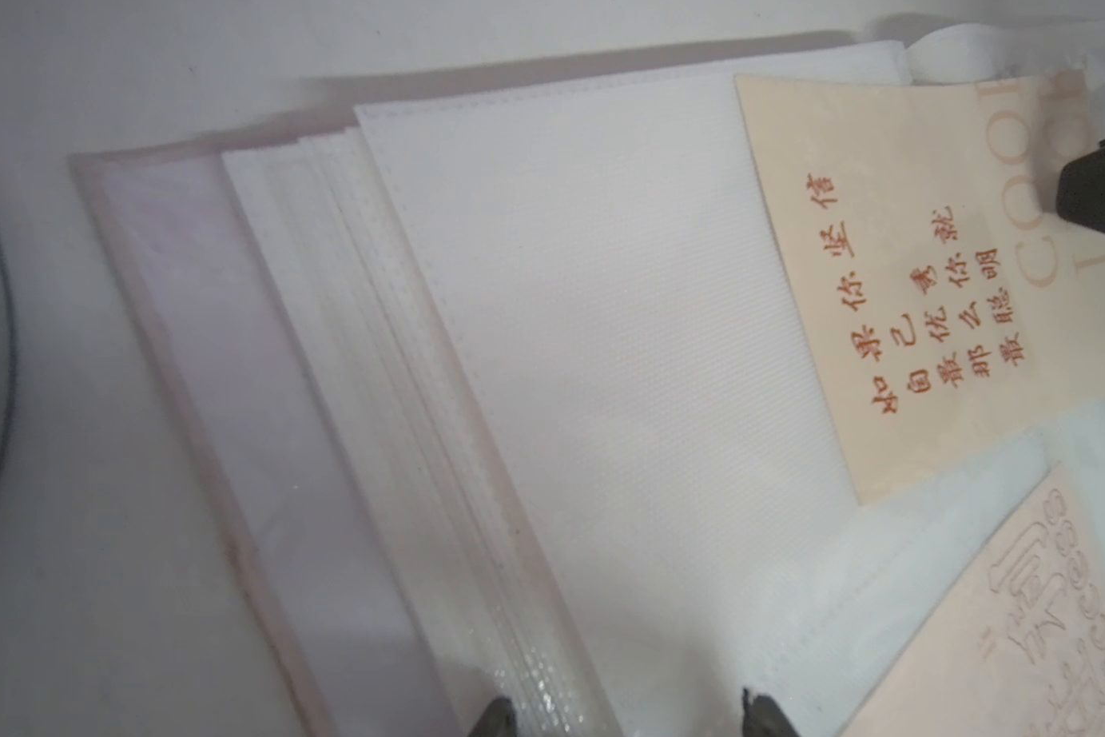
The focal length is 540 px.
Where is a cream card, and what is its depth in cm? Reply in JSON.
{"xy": [965, 312], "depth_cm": 15.8}
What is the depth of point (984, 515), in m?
0.153
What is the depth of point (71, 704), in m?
0.084
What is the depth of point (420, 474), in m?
0.102
